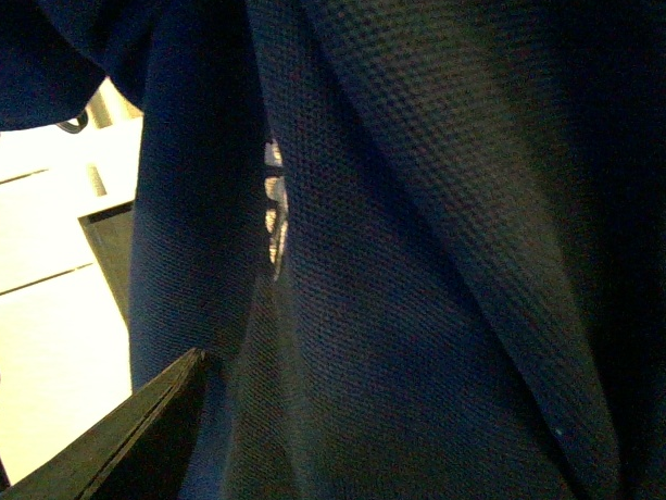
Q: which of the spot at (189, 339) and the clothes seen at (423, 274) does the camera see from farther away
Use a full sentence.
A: Comparing the clothes seen at (423, 274) and the spot at (189, 339), the more distant object is the spot at (189, 339).
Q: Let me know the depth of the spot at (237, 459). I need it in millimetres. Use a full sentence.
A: The z-distance from the camera to the spot at (237, 459) is 97mm.
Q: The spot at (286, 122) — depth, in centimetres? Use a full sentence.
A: The distance between the lens and the spot at (286, 122) is 6.5cm.
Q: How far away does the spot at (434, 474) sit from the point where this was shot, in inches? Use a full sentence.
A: The camera is separated from the spot at (434, 474) by 2.9in.
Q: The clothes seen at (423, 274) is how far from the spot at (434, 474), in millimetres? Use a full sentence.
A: As the crow flies, the spot at (434, 474) to the clothes seen at (423, 274) is 35mm.
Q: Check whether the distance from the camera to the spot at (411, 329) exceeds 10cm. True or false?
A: False.
